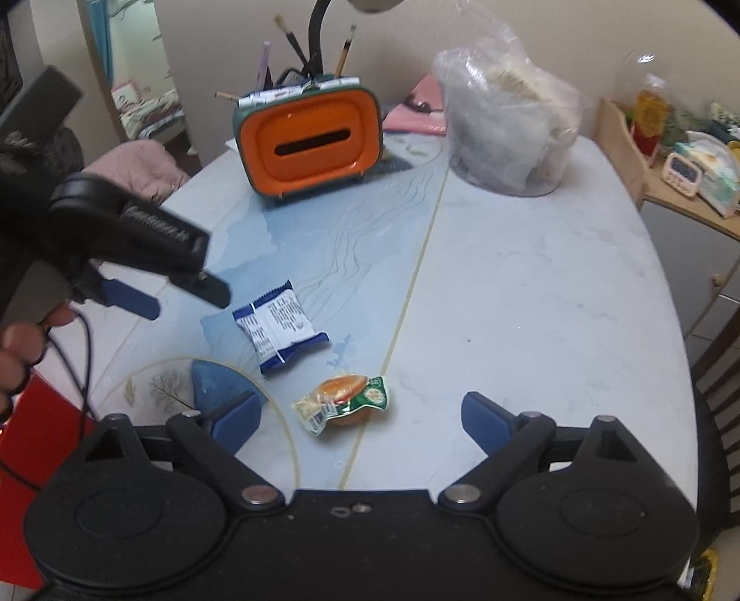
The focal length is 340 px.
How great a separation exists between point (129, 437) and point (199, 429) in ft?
0.065

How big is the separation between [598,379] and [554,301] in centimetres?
9.2

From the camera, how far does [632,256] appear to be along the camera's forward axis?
1.086 ft

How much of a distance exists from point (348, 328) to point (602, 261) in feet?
1.000

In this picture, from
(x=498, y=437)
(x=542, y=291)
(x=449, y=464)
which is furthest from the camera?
(x=542, y=291)

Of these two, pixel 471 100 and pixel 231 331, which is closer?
pixel 231 331

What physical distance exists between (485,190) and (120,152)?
1006 millimetres

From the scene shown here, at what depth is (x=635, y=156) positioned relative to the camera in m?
0.392

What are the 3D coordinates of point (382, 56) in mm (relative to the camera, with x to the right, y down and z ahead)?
(46, -622, 657)

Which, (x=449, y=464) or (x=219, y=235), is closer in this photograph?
(x=449, y=464)

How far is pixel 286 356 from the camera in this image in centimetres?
28.2

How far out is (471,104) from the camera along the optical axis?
0.367m

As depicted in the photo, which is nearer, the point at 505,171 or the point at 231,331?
the point at 231,331

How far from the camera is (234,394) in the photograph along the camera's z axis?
275 mm

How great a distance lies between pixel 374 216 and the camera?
0.414 meters

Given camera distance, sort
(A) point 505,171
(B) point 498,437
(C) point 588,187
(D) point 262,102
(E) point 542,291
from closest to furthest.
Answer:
(B) point 498,437, (E) point 542,291, (D) point 262,102, (A) point 505,171, (C) point 588,187

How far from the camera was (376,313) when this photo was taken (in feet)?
1.035

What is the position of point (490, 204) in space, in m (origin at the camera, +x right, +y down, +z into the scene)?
(0.167, -0.145, 0.413)

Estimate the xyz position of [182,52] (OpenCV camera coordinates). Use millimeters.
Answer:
(-574, -835, 736)

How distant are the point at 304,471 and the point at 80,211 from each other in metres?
0.216

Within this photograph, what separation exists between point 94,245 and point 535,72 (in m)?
0.509

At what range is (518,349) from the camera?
0.903ft

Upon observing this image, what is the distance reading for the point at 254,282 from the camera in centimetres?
36.0
